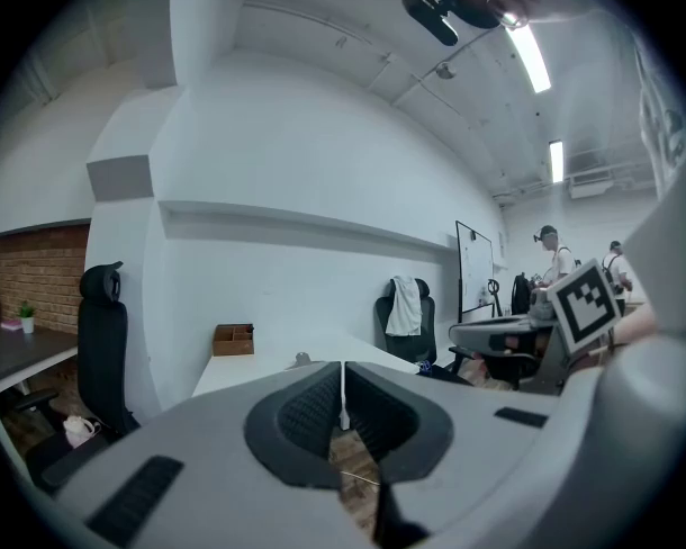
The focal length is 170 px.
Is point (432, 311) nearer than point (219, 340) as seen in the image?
No

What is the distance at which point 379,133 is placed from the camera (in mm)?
1262

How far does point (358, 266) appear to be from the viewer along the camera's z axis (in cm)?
124.1

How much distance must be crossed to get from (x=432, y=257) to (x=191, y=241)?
205.5cm

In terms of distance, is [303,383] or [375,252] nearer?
[303,383]

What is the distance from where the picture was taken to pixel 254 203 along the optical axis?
2.509 feet

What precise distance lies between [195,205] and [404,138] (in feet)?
6.297

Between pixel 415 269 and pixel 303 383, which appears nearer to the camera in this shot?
pixel 303 383

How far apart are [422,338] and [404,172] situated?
1.433m

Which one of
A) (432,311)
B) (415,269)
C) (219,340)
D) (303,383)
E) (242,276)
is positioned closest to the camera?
(303,383)

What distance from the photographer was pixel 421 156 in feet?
5.104

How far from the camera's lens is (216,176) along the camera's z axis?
668mm

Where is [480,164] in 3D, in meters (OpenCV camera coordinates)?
(2.517, -1.997, 2.282)

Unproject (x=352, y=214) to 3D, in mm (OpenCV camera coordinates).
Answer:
(61, -383, 1042)

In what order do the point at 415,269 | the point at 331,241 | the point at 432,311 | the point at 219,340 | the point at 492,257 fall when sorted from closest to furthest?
the point at 219,340
the point at 331,241
the point at 432,311
the point at 415,269
the point at 492,257

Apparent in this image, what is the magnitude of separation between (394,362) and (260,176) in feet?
3.738

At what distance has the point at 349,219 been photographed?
1030mm

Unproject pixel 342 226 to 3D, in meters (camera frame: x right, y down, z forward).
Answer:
(-0.003, -0.324, 1.121)

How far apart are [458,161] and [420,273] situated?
2.231 metres

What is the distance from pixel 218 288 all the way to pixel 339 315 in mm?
763

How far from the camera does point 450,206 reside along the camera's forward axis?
5.729 feet

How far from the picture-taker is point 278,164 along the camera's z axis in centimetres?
82.8

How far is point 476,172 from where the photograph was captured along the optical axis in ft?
8.252
